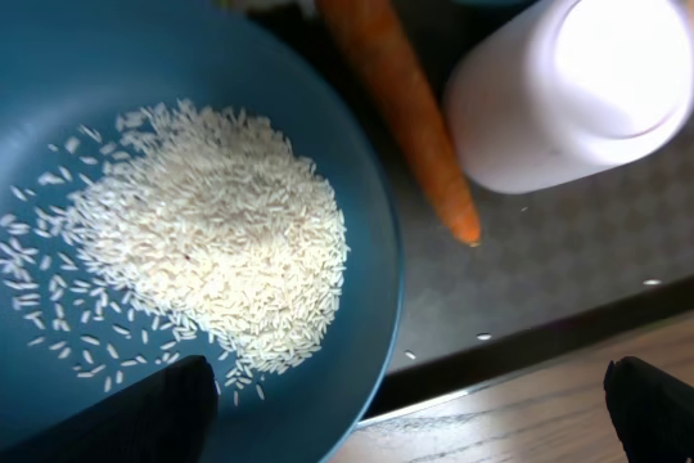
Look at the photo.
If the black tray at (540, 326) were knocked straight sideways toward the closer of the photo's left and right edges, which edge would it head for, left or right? right
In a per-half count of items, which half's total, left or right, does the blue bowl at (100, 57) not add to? right
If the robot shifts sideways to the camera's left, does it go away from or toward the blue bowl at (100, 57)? toward
